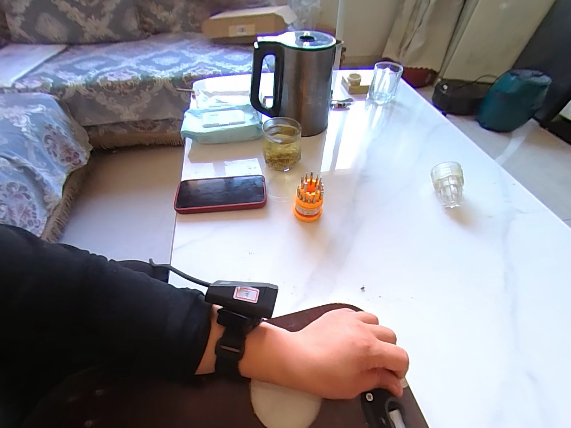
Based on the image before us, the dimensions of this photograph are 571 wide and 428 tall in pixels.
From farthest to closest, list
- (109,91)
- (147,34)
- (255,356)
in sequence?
(147,34), (109,91), (255,356)

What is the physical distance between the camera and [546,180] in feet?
5.491

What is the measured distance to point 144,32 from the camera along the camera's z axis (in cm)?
133.4

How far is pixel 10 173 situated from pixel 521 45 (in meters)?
2.932

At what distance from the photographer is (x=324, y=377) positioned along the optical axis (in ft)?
0.772

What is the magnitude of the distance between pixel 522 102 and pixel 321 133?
1.663 meters

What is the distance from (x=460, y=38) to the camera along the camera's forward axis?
1.739m

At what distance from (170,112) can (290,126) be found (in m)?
0.855

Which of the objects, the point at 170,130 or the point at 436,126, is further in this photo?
the point at 170,130

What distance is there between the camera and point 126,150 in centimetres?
124.5

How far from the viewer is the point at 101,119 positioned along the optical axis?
107.3 cm

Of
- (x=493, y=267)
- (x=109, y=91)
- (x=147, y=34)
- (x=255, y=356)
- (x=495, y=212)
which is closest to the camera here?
(x=255, y=356)

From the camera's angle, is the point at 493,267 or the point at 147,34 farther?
the point at 147,34

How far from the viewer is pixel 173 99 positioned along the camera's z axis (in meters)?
1.073

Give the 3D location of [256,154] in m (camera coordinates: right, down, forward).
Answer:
(-0.067, -0.136, 0.560)

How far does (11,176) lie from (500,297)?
1193mm

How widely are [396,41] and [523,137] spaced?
1.147 m

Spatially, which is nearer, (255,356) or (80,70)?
(255,356)

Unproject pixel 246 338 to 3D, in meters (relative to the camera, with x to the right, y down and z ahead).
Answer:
(-0.038, 0.124, 0.245)

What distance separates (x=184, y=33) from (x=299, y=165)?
1.603 metres

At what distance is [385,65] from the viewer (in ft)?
2.430

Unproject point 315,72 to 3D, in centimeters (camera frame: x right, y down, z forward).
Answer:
(6.2, -29.4, 51.0)

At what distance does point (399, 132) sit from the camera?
1.946ft
